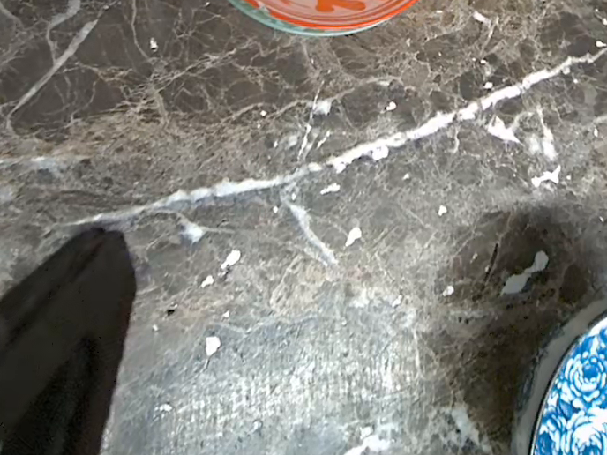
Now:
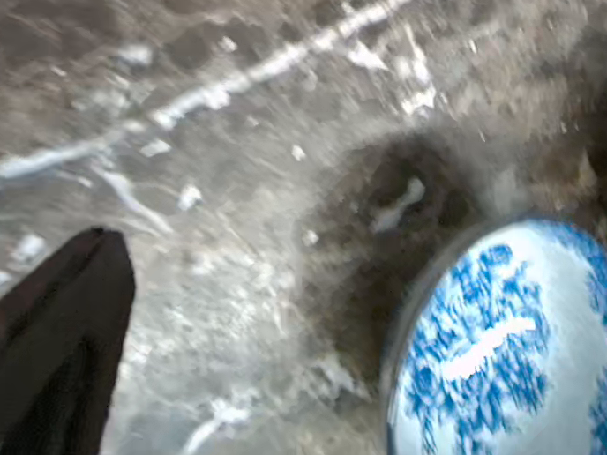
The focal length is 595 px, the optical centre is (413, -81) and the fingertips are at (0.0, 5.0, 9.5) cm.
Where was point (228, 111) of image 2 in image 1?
[387, 163]
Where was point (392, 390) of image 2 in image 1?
[521, 451]
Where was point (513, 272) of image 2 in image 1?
out of view
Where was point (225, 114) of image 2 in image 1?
[384, 165]
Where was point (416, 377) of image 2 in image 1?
[539, 442]
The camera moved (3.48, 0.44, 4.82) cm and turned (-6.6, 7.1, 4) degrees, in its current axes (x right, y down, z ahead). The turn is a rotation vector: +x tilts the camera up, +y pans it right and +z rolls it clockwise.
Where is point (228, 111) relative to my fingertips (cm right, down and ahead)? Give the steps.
Same point in image 1: (387, 163)
Lens distortion: small
Corrected for the turn = (387, 163) rotated by (6.6, -7.1, -4) degrees = (329, 92)
Disparity in x = 329 - 228 = 101 px
Pixels from centre = 329 - 413 = -84 px
Depth = (focal length * move right - pixels from centre * move ahead) / disparity = (595 * 3.48 - (-84) * 4.82) / 101 = (2070.6 - (-404.88)) / 101 = 2475.48 / 101 = 24.5 cm
Right of the camera ≈ -7.7 cm
Down from the camera ≈ 7.4 cm
From the fingertips = (right, down, depth) - fingertips = (-7.7, 7.4, 24.5) - (0.0, 5.0, 9.5) = (-7.7, 2.4, 15.0) cm
If I closed now, would that point be between the fingertips? no
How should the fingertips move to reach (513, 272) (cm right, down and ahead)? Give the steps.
Same point in image 1: out of view, so can't triangulate
Depth ≈ 27.9 cm
Right of the camera ≈ 4.7 cm
Down from the camera ≈ 15.6 cm
From the fingertips = (right, down, depth) - fingertips = (4.7, 15.6, 27.9) - (0.0, 5.0, 9.5) = (4.7, 10.6, 18.4) cm
If I closed now, would that point be between the fingertips? no
